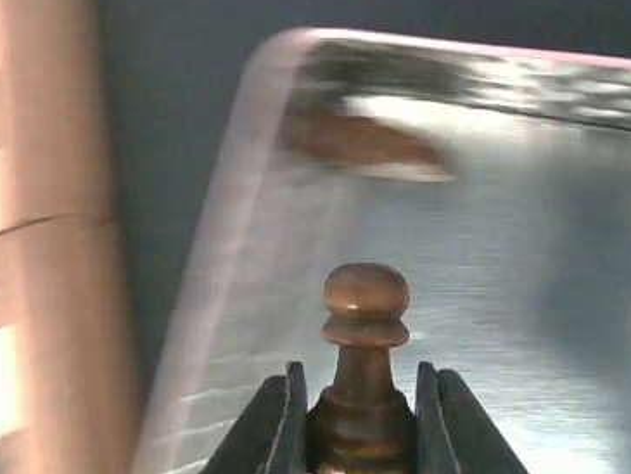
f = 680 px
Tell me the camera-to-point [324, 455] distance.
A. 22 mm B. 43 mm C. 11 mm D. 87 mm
D
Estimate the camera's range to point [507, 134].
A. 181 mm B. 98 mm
A
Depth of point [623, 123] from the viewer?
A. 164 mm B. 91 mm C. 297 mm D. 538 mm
A
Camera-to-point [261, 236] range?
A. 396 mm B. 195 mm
B
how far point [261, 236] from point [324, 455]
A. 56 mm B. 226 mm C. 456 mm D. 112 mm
D
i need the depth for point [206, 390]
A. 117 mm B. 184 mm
B
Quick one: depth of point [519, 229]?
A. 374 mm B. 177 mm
B
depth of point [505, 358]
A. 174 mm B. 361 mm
A
